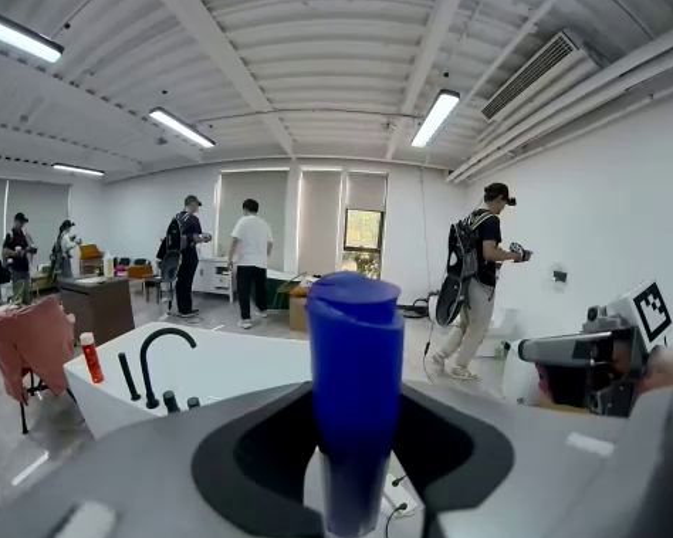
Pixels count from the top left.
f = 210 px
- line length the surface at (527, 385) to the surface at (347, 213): 12.8 feet.
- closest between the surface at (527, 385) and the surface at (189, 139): The surface at (527, 385).
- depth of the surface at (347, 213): 14.0 feet.
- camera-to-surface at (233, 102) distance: 7.5 feet.
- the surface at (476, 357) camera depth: 7.1 feet.
